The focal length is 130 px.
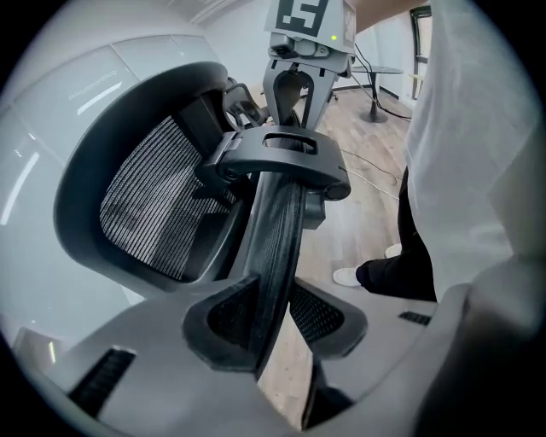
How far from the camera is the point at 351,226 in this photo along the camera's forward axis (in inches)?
32.48

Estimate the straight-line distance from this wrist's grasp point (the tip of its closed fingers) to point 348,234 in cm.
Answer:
86.6

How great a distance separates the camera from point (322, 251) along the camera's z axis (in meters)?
0.829

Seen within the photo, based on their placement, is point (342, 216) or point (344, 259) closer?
point (344, 259)

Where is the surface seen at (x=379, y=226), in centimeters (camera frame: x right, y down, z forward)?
(72.6, 6.6, 74.3)

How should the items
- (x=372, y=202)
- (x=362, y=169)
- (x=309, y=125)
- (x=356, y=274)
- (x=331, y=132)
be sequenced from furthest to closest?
1. (x=331, y=132)
2. (x=362, y=169)
3. (x=372, y=202)
4. (x=356, y=274)
5. (x=309, y=125)

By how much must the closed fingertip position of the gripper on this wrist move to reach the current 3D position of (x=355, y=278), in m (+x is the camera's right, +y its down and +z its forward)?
(0.491, 0.325, 0.558)

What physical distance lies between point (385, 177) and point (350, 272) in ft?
2.762

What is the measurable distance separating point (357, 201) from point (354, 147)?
2.340 ft

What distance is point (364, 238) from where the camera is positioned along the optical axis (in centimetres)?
75.3

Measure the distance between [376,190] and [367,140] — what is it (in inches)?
28.81

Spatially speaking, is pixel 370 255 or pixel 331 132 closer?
pixel 370 255

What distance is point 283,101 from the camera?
15.8 cm

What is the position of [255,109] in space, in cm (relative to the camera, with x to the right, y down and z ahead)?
(-22.4, -131.6, 130.1)

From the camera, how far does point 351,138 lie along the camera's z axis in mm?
1214

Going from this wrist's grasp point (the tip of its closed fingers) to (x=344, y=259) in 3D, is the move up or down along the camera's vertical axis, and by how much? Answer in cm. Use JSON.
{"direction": "down", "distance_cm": 21.9}

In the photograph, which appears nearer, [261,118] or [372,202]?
[372,202]

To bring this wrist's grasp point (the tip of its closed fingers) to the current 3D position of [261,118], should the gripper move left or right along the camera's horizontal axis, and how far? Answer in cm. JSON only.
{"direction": "left", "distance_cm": 16.4}

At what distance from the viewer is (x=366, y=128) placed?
1214 millimetres

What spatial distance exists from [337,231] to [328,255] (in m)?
0.180

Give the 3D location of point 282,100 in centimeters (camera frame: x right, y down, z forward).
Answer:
(1.4, -17.9, 15.7)

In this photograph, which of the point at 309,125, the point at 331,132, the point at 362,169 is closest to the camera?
the point at 309,125

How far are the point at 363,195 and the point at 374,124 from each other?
124.3 cm

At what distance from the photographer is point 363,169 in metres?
0.987

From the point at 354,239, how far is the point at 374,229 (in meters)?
0.161

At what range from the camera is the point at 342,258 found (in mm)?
757

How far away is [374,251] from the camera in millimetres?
693
